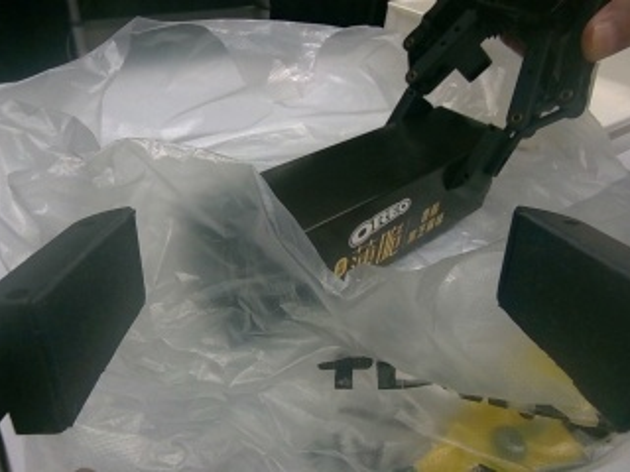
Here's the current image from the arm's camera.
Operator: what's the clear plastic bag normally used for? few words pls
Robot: Carrying or holding items
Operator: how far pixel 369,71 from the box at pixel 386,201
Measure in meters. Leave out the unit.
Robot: 0.142
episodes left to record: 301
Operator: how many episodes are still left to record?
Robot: There are 301 episodes left to record.
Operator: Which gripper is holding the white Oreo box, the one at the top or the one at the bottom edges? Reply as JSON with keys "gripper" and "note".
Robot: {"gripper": "top", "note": "The Oreo box is black, not white."}
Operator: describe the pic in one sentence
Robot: A black gripper at the top right holds a black Oreo box in a translucent plastic bag, with two dark gripper fingers at the left and right edges and part of a hand at the top right.
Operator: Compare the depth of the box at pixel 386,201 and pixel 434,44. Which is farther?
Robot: pixel 434,44
